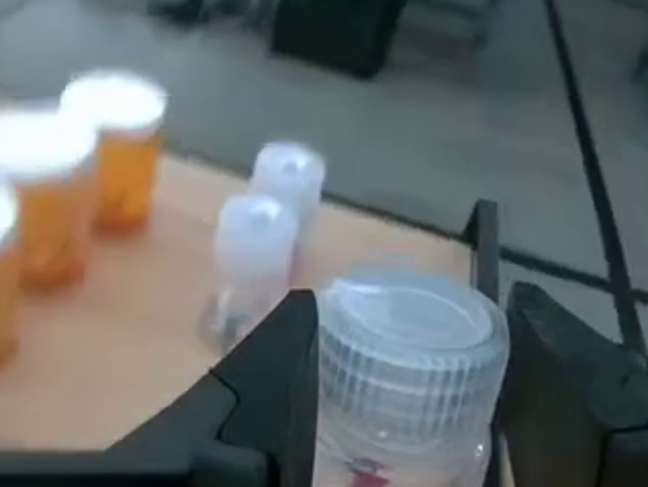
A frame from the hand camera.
Taking depth into account, what's the distance between the spot at pixel (616,148) and the ridged cap @ (405,371)?
=> roughly 2.64 metres
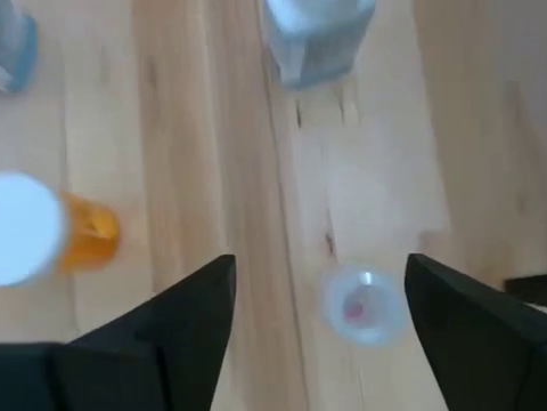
Taking depth into account, what's the distance between the orange bottle @ (17,228) and the spot at pixel (258,240)?
=> roughly 0.11 metres
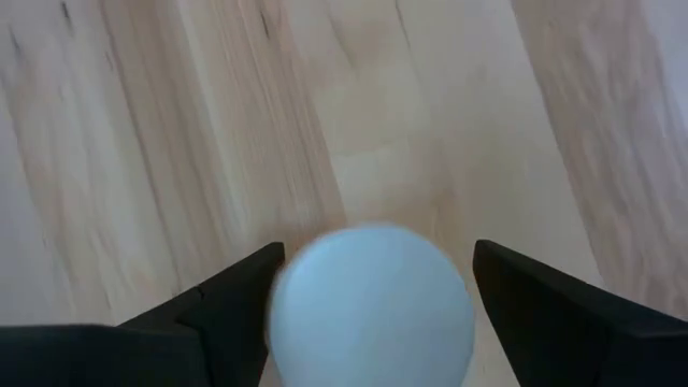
Taking depth into account, what's the distance between the cap @ (370,301) and the spot at pixel (452,276)?
=> roughly 0.02 metres
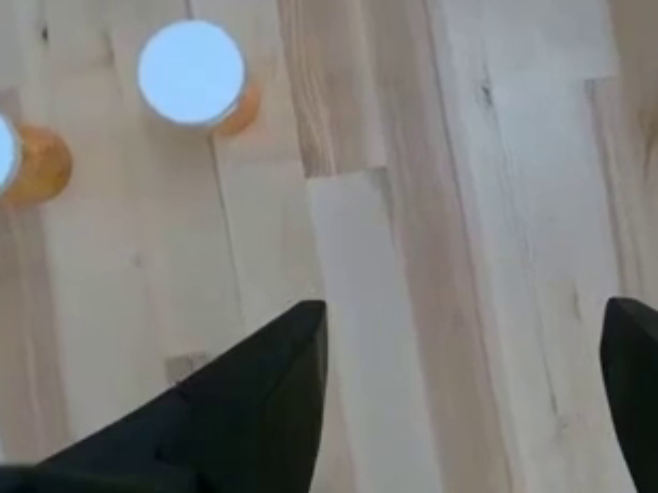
Taking depth into account, what's the distance between the spot at pixel (526,18) and the spot at pixel (258,43)?
=> roughly 0.14 metres
